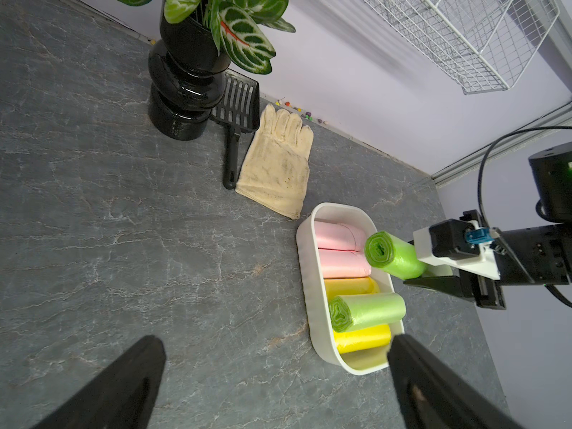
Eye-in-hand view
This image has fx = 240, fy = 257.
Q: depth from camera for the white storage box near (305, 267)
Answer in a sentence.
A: That's 40.7 cm.
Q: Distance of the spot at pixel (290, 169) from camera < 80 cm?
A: yes
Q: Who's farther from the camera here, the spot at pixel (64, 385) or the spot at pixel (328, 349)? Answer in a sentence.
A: The more distant is the spot at pixel (328, 349).
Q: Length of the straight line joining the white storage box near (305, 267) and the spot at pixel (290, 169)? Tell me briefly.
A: ~19.0 cm
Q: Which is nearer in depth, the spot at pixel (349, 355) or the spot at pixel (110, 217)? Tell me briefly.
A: The spot at pixel (110, 217), by the look of it.
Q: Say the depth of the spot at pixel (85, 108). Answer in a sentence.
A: I'd estimate 31.9 cm.
